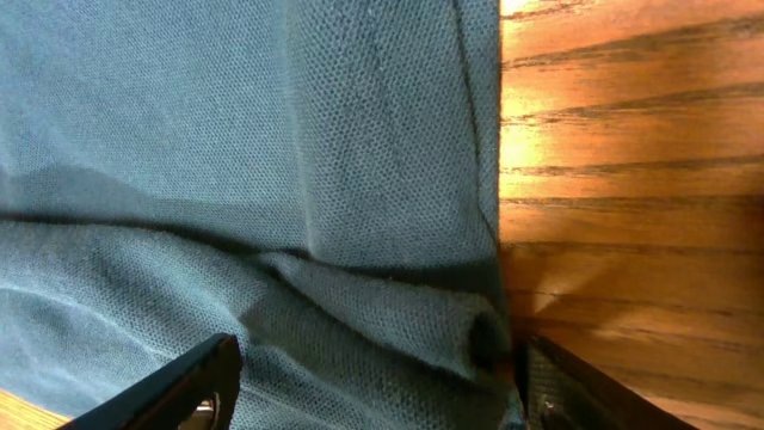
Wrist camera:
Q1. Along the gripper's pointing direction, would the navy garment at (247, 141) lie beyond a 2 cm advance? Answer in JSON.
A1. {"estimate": true}

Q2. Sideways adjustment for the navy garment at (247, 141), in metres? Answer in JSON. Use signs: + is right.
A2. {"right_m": -0.036}

